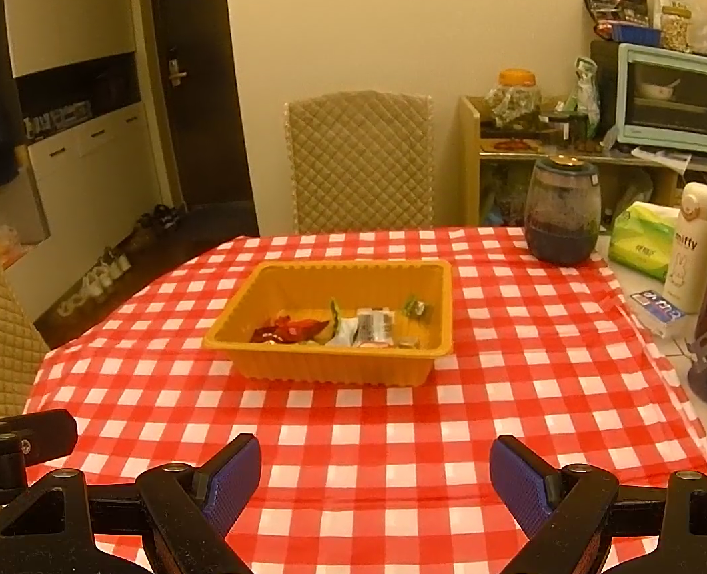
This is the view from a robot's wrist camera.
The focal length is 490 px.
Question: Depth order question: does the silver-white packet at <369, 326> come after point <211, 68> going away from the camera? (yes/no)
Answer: no

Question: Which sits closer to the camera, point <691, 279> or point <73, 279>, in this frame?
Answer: point <691, 279>

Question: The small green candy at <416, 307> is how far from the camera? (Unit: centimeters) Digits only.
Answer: 66

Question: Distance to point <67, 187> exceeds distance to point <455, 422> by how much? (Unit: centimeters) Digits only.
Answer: 187

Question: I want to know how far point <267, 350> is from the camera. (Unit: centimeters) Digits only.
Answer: 52

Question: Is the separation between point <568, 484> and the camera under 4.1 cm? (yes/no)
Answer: no

